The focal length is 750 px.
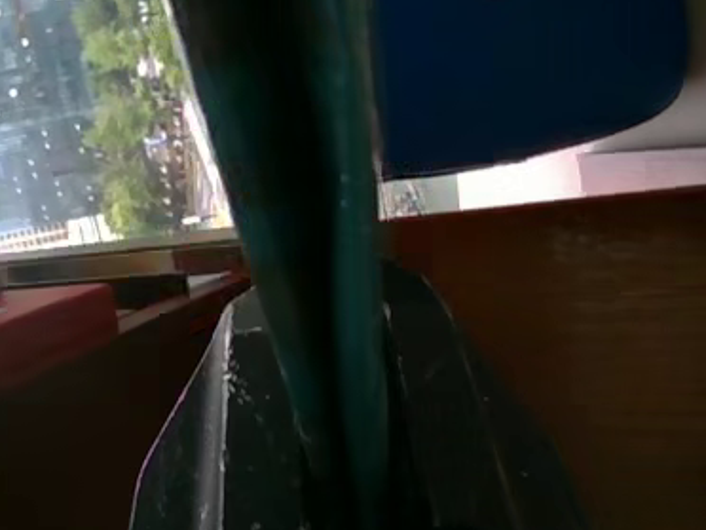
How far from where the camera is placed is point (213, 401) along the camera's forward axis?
0.216 feet

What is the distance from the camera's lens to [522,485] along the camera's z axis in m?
0.062

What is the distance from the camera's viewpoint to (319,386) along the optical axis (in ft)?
0.207

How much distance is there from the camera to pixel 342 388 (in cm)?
6.3

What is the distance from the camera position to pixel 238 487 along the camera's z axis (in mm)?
59

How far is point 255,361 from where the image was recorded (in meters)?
0.069

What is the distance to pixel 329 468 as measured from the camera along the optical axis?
2.55 inches

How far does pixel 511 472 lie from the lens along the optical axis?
0.063 meters

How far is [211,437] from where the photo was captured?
63 mm
